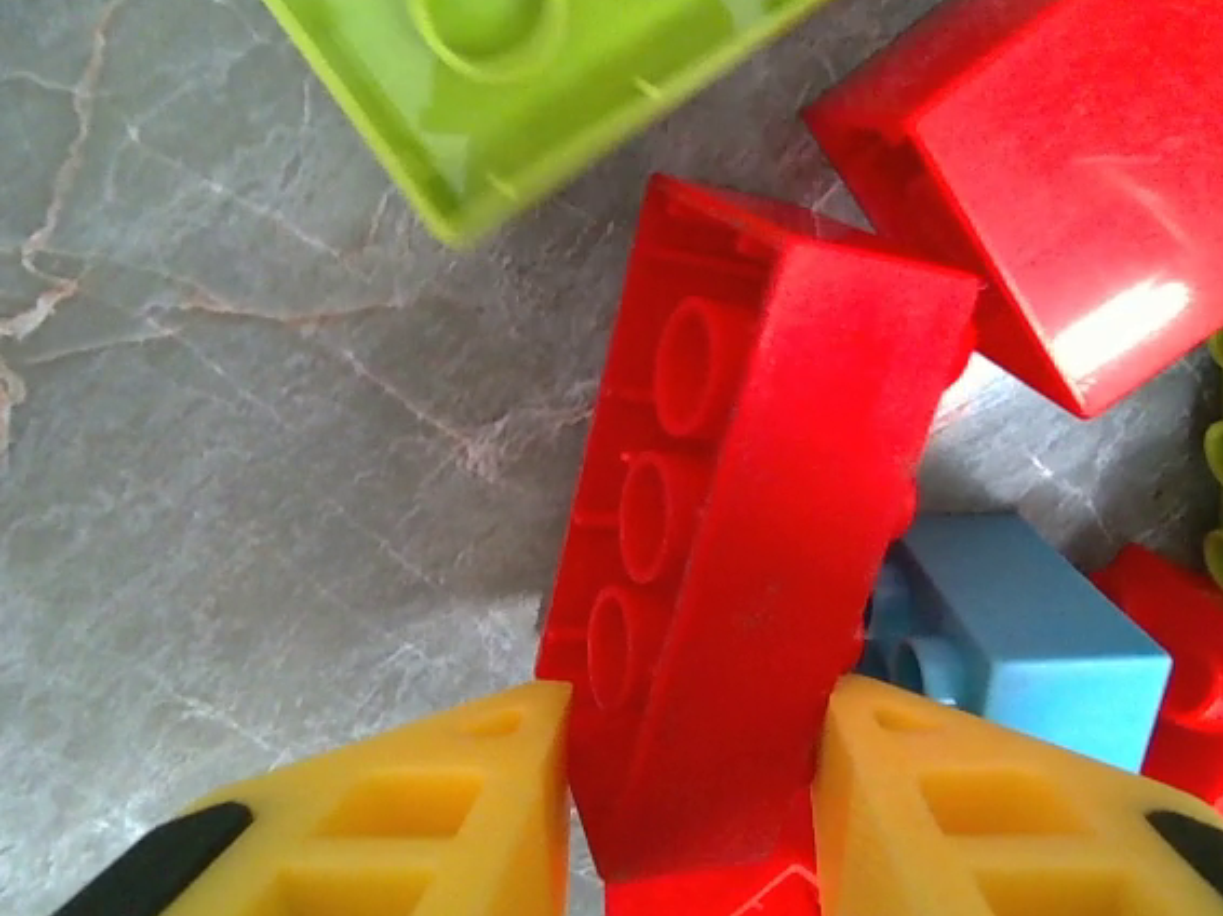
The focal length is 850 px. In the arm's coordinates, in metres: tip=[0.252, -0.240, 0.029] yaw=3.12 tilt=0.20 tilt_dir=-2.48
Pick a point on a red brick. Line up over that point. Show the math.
Red brick: at (735, 575)
Where the gripper would land: (691, 716)
Error right in the image ≈ 0.001 m
Error up in the image ≈ 0.027 m
Image right, in the arm's axes = (cos(yaw), sin(yaw)) = (cos(3.12), sin(3.12)) = (-1.000, 0.022)
Image up, in the arm's axes = (-sin(yaw), cos(yaw)) = (-0.022, -1.000)
Move = error right × image right + error up × image up = 0.001 × (-1.000, 0.022) + 0.027 × (-0.022, -1.000) = (-0.002, -0.027) m
New position = tip + move = (0.252, -0.240) + (-0.002, -0.027) = (0.250, -0.267) m
Distance to move = √((-0.002)² + (-0.027)²) = 0.027 m
Lined up to begin with (within 0.02 m)? 0.027 ≥ 0.02, so no
